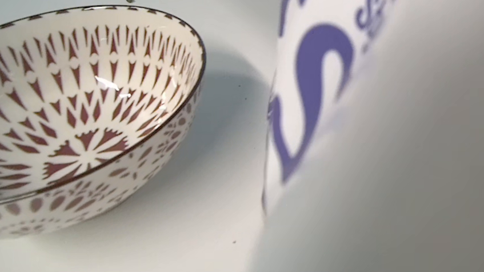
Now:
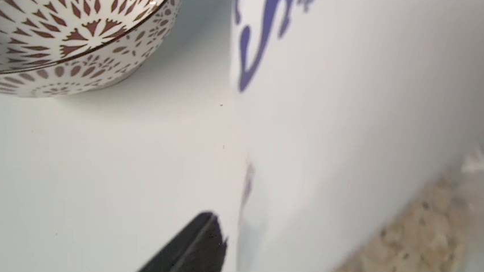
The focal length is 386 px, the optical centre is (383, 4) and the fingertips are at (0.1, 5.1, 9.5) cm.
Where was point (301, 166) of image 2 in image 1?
out of view
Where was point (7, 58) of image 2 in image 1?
out of view
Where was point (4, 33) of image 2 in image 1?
out of view
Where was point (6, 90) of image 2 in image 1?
out of view
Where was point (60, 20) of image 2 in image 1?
[50, 130]
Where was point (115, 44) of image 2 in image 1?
[113, 166]
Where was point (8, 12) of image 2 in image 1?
out of view
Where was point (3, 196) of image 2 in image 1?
out of view
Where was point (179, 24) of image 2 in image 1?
[189, 137]
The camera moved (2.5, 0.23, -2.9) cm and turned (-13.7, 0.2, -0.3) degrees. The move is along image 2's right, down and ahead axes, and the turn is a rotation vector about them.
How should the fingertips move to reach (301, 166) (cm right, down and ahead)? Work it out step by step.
Same point in image 1: out of view, so can't triangulate
Depth ≈ 8.5 cm
Right of the camera ≈ -1.8 cm
Down from the camera ≈ 3.3 cm
Offset = (right, down, depth) − fingertips = (-1.8, 3.3, 8.5) − (0.1, 5.1, 9.5) = (-1.9, -1.8, -1.0) cm
Between the fingers? no
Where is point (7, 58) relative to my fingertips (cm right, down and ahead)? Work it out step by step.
Same point in image 1: out of view, so can't triangulate
Depth ≈ 20.6 cm
Right of the camera ≈ -20.2 cm
Down from the camera ≈ 2.7 cm
Offset = (right, down, depth) − fingertips = (-20.2, 2.7, 20.6) − (0.1, 5.1, 9.5) = (-20.3, -2.4, 11.1) cm
Between the fingers? no
